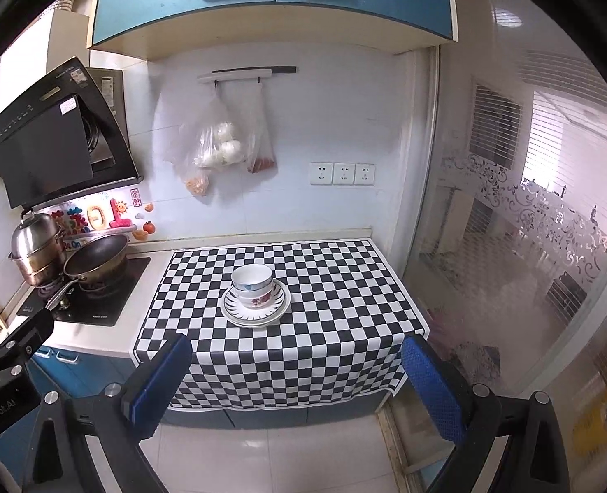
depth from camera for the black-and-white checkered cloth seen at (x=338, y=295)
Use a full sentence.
The image puts the black-and-white checkered cloth seen at (x=338, y=295) at a depth of 772 millimetres.
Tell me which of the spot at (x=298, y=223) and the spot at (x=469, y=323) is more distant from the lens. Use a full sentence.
Of the spot at (x=298, y=223) and the spot at (x=469, y=323), the one with the larger depth is the spot at (x=298, y=223).
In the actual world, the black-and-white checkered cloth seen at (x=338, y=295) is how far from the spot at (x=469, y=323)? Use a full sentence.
The Euclidean distance from the black-and-white checkered cloth seen at (x=338, y=295) to the spot at (x=469, y=323) measures 414 millimetres.
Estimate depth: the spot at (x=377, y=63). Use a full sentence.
The distance from the camera to the spot at (x=377, y=63) is 708 millimetres.
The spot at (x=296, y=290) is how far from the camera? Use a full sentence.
The spot at (x=296, y=290) is at a depth of 788 millimetres.
